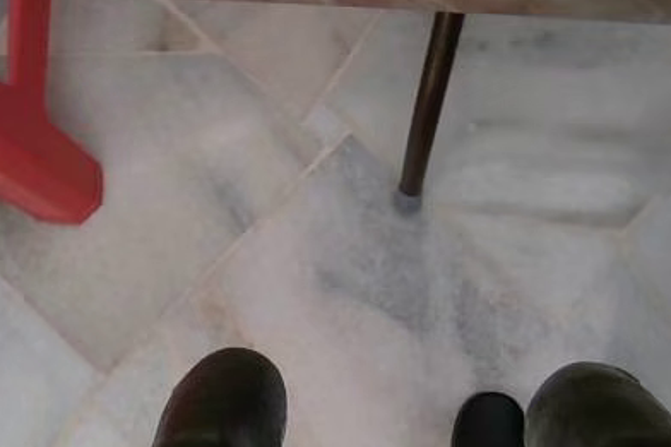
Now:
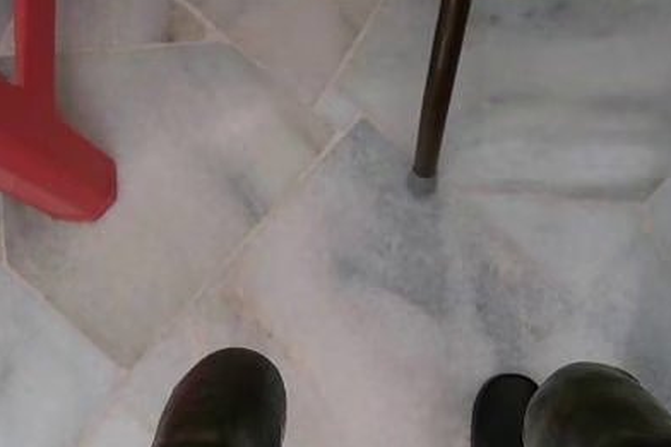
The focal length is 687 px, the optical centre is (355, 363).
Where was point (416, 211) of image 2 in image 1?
[401, 228]
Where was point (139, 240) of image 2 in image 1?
[123, 245]
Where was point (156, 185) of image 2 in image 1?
[142, 192]
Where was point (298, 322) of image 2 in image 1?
[279, 333]
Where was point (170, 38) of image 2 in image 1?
[163, 47]
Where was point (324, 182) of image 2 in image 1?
[310, 196]
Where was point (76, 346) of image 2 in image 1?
[53, 349]
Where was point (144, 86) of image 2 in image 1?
[135, 93]
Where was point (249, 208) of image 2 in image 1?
[234, 218]
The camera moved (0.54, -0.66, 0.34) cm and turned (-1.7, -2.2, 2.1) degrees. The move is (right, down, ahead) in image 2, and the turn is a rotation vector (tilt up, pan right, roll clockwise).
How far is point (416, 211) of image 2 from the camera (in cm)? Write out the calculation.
Same point in image 1: (401, 228)
Lens distortion: small
Without the rotation = (401, 228) rotated by (1.7, 2.2, -2.1) degrees = (423, 204)
Parallax in x = 423 − 416 = 7 px, too small to triangulate
Depth ≈ 63.5 cm
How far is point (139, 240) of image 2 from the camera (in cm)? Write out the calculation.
Same point in image 1: (123, 245)
Lens distortion: small
Without the rotation = (123, 245) rotated by (1.7, 2.2, -2.1) degrees = (146, 234)
Parallax in x = 146 − 139 = 7 px, too small to triangulate
Depth ≈ 66.0 cm
